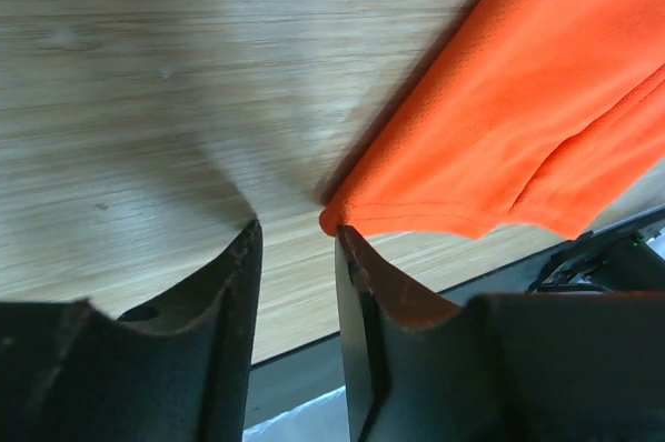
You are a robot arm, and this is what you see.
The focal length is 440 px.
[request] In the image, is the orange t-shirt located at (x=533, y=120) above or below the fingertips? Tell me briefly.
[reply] In the image, the orange t-shirt located at (x=533, y=120) is above the fingertips.
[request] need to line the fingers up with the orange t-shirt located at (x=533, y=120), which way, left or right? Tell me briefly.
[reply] From what I can see, right.
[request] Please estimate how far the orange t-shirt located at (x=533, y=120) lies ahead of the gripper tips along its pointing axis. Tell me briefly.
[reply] 40 mm.
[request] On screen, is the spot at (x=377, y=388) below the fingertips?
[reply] Yes.
